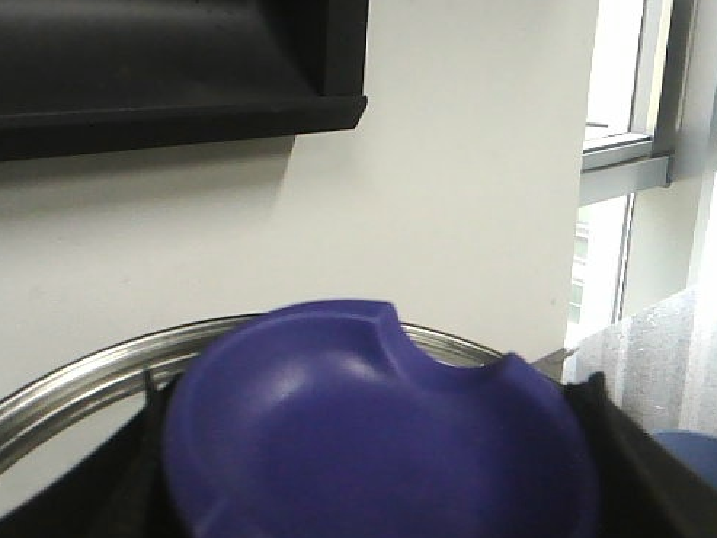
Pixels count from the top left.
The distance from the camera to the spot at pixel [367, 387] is 4.4 inches.
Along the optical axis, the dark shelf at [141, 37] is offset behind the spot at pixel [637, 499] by 11.8 inches.
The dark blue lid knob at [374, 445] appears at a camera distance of 4.1 inches.
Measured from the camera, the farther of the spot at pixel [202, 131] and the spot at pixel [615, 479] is the spot at pixel [202, 131].
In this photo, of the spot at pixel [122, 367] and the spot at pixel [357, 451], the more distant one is the spot at pixel [122, 367].
